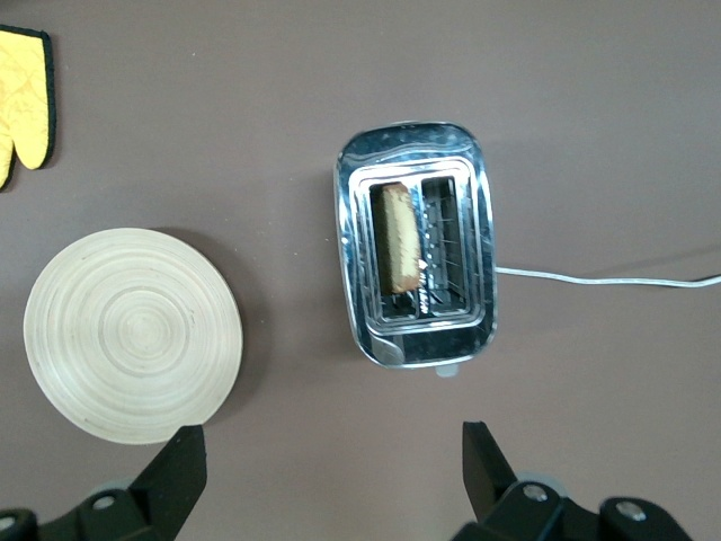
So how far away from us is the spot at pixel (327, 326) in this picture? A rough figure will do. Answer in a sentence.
Looking through the camera, the spot at pixel (327, 326) is about 0.63 m away.
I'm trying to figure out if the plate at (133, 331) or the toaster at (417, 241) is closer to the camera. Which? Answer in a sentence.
Of the plate at (133, 331) and the toaster at (417, 241), the camera is closer to the toaster.
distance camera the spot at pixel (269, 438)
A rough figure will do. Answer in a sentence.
The distance from the camera to the spot at pixel (269, 438) is 0.65 m.
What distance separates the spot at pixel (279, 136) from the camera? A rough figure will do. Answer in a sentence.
The distance between the lens and the spot at pixel (279, 136) is 0.60 m.
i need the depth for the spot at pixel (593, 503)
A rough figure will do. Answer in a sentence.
The estimated depth of the spot at pixel (593, 503) from the camera is 0.65 m.
